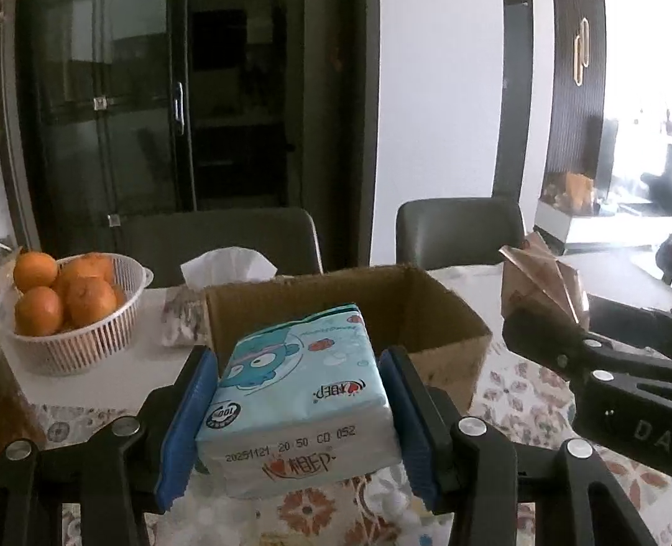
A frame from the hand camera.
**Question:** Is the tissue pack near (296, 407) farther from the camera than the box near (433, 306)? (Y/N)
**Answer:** N

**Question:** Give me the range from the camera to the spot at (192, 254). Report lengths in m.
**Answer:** It's roughly 0.651 m from the lens.

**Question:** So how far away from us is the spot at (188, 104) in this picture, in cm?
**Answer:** It's roughly 131.5 cm from the lens.

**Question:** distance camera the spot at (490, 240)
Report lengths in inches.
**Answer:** It's roughly 33.2 in from the lens.

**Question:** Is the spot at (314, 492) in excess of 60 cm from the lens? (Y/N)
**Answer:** N

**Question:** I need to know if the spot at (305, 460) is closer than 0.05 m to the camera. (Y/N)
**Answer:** N

